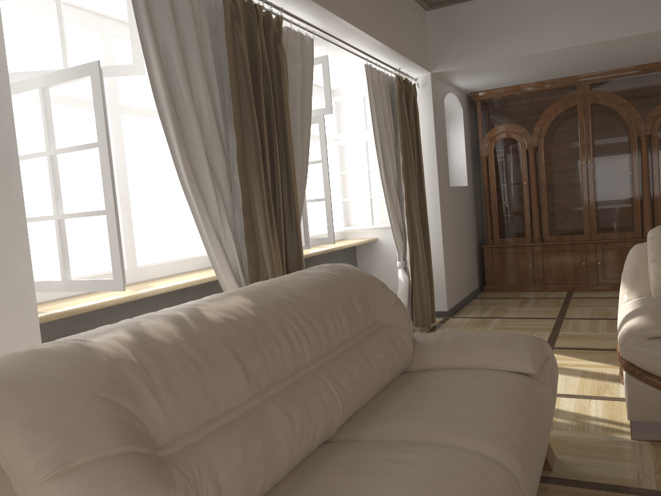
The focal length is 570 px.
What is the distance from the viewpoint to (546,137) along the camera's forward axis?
20.5ft

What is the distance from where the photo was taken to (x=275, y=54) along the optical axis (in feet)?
9.98

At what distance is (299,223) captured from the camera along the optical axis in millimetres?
3091

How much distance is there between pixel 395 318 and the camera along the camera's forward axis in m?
2.36

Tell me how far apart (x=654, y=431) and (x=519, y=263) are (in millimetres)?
4072

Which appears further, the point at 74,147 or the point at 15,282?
the point at 74,147

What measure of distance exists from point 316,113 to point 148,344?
308cm

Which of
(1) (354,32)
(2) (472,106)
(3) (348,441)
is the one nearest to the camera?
(3) (348,441)

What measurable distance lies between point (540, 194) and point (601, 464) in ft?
14.7

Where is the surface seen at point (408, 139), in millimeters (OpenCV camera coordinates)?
(657, -919, 4835)

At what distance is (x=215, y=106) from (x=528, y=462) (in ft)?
6.48

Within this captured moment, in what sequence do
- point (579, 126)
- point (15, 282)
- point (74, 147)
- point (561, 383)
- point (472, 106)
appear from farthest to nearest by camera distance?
point (472, 106)
point (579, 126)
point (561, 383)
point (74, 147)
point (15, 282)

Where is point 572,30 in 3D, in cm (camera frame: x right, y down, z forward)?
(201, -180, 475)

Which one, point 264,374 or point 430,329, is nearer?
point 264,374

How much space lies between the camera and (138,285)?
3.17 metres

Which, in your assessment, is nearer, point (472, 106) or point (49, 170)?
point (49, 170)

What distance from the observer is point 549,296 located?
607 cm

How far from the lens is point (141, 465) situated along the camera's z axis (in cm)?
108

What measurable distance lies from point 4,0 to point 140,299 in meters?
1.57

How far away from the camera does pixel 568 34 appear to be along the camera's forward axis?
4.76 metres

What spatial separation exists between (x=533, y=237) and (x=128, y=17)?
16.6ft

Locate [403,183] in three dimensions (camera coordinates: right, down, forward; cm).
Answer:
(64, -57, 505)

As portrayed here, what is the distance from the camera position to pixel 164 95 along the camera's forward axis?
234 cm
